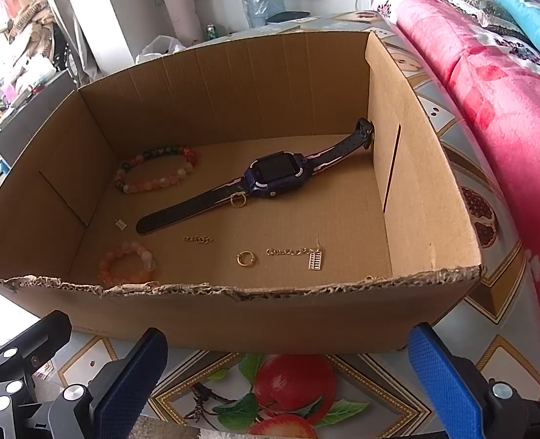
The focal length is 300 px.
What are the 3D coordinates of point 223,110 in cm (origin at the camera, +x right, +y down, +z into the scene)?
(-4.6, -10.9, 28.2)

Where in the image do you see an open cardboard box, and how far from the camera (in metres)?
(240, 325), 0.120 metres

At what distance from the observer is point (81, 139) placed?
0.27 metres

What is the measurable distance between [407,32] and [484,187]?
502mm

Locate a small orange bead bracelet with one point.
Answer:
(126, 264)

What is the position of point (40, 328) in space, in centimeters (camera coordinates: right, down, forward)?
(-11.0, 4.8, 10.4)

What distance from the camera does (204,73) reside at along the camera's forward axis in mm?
252

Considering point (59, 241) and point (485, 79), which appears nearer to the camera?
point (59, 241)

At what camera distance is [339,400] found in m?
0.15

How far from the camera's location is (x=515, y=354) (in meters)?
0.14

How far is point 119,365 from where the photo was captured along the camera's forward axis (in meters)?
0.08

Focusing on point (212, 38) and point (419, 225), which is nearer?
point (419, 225)

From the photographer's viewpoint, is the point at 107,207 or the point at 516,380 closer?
the point at 516,380

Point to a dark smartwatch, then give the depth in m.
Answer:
(277, 176), 0.250 m

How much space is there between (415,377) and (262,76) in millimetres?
266

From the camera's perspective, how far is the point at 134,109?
28.2cm

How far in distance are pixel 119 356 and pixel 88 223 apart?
0.15 metres

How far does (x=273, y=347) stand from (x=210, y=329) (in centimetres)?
4.5

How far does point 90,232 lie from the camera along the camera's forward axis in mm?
274

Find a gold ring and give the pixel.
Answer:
[245, 259]

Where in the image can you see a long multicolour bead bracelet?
(155, 169)

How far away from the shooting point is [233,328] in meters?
0.12
